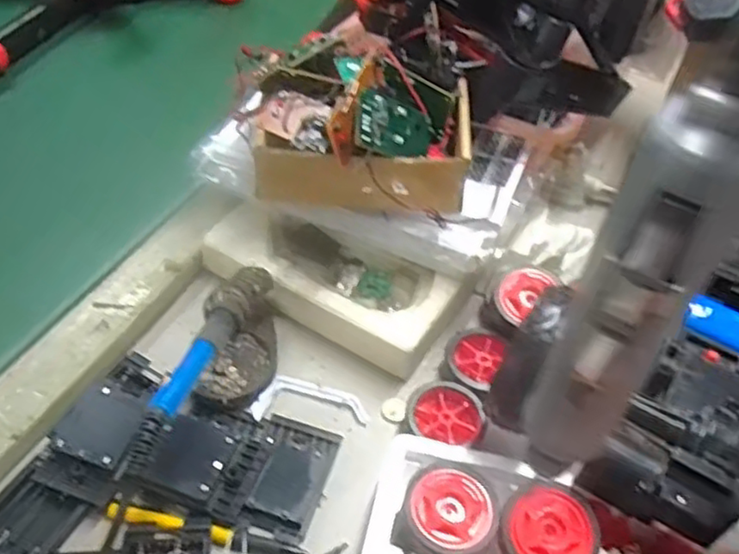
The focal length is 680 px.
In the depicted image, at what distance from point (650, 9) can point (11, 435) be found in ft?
2.076

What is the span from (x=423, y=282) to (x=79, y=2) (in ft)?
1.945

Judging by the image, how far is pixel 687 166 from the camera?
16.5 cm

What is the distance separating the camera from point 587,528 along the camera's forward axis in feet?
1.301

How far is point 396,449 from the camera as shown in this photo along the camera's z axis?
1.440 ft

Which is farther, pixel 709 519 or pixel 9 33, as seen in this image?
pixel 9 33

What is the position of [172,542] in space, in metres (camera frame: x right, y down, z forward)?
(-0.123, 0.166, 0.421)

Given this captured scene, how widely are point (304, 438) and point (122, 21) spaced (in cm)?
59.9

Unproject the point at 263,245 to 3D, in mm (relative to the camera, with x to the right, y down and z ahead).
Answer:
(-87, -26, 551)

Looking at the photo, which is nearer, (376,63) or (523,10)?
(376,63)

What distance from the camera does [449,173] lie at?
49.6 cm

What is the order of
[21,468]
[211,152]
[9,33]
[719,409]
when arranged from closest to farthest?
1. [719,409]
2. [21,468]
3. [211,152]
4. [9,33]

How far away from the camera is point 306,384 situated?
20.04 inches

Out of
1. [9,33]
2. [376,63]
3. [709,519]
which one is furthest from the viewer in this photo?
[9,33]

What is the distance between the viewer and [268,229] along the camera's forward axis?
553 millimetres

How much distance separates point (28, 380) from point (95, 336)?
0.055 meters

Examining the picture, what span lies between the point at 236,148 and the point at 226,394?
0.687ft

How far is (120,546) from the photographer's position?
41.6 cm

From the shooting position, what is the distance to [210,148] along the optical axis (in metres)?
0.560

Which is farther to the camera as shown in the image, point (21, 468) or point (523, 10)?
point (523, 10)

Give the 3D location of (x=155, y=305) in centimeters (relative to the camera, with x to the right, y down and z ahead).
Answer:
(-17.2, 2.3, 54.1)

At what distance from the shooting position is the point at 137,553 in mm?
415

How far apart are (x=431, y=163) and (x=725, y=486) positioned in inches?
10.69
